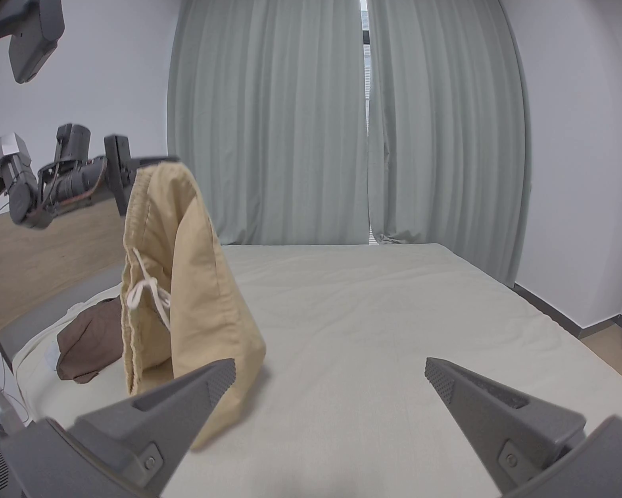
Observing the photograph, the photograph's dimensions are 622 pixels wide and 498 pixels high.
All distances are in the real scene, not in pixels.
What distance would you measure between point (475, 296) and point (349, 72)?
4.951 feet

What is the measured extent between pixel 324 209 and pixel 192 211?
1.228 meters

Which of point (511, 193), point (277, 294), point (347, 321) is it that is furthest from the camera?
point (511, 193)

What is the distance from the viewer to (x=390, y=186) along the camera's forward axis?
4.310 feet

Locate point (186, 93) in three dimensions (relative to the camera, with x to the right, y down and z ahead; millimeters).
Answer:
(-973, -1184, 1236)

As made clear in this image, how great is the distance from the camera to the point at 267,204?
1.460m

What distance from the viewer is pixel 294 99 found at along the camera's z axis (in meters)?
1.214

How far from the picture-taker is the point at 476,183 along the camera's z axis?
1161 mm

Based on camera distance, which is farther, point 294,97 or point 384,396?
point 294,97

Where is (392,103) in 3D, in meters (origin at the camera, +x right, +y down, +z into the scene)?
(0.511, -0.961, 1.125)

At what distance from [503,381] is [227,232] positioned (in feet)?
5.571

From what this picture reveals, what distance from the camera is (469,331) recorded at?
0.452 meters

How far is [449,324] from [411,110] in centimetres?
130.9

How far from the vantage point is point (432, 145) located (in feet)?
3.835

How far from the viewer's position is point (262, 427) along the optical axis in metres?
0.281

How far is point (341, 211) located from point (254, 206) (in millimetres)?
637

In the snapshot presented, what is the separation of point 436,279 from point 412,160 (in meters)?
0.841

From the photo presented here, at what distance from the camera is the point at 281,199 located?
144.5cm

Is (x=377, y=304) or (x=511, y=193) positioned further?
(x=511, y=193)

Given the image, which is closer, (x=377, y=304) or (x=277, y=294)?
(x=377, y=304)

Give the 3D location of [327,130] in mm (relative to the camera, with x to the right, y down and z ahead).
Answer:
(98, -785, 1260)

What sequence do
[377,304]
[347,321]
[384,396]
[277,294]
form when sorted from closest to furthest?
[384,396] < [347,321] < [377,304] < [277,294]

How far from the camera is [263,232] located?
1.518 metres
